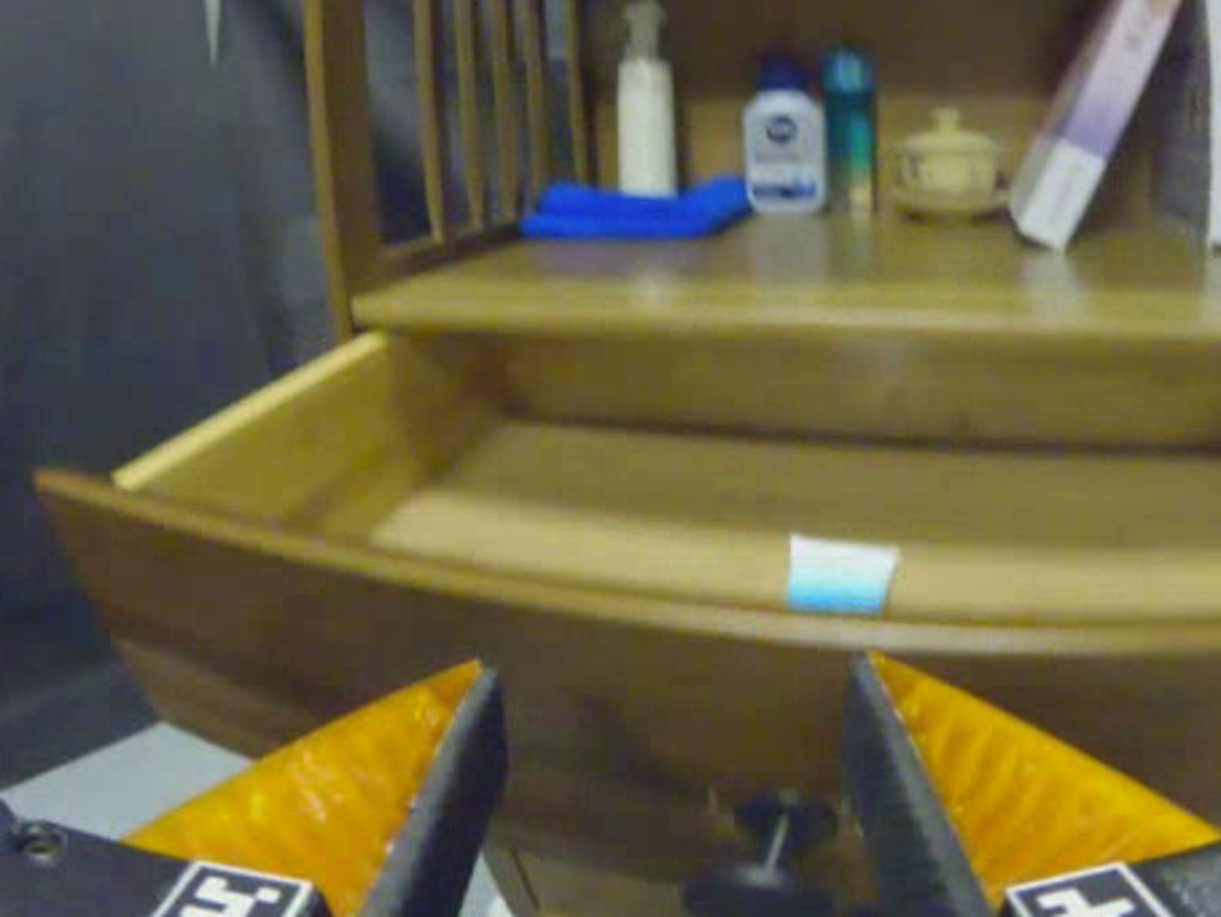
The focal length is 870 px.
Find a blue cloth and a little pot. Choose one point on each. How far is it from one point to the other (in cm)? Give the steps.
Blue cloth: pixel (636, 211), depth ≈ 58.9 cm
Little pot: pixel (948, 165), depth ≈ 57.2 cm
Difference in the image plane ≈ 21.8 cm
Depth difference = 58.9 − 57.2 = 1.7 cm
Total distance = √(difference in the image plane² + depth difference²) = √(21.8² + 1.7²) = 21.9 cm
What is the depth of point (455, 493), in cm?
45.1
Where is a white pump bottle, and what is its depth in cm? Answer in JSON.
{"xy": [646, 103], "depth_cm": 65.3}
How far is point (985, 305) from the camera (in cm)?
38.0
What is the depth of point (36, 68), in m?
0.780
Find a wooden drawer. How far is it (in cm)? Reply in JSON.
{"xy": [294, 617], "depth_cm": 18.7}
